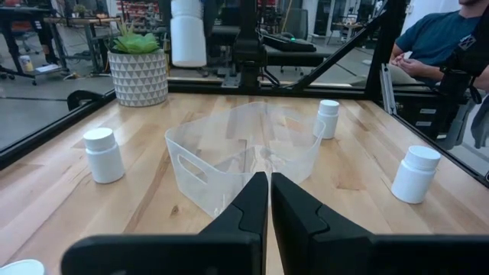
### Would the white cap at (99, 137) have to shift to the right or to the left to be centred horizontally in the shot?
right

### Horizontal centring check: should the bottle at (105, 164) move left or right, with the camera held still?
right

